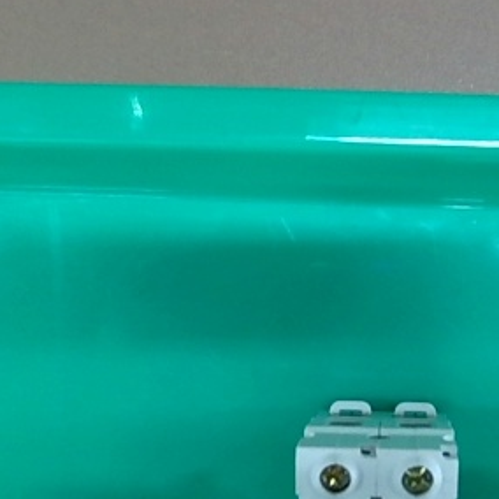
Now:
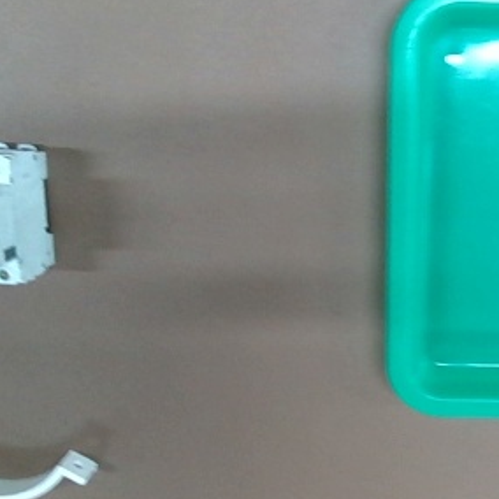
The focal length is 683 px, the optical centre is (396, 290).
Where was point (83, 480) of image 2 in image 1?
out of view
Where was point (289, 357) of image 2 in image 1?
out of view
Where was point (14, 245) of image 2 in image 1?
out of view
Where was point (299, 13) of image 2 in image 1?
out of view
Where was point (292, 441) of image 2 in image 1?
out of view
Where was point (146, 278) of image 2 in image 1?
out of view
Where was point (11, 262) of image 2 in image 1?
out of view
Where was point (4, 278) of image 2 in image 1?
out of view
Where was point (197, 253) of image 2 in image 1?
out of view
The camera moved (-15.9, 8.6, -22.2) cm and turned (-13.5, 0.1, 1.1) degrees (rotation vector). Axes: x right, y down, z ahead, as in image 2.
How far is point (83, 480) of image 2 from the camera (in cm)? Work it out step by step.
Same point in image 1: out of view, so can't triangulate
Estimated depth ≈ 47.3 cm
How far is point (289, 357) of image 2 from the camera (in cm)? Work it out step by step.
Same point in image 1: out of view, so can't triangulate
Estimated depth ≈ 46.2 cm
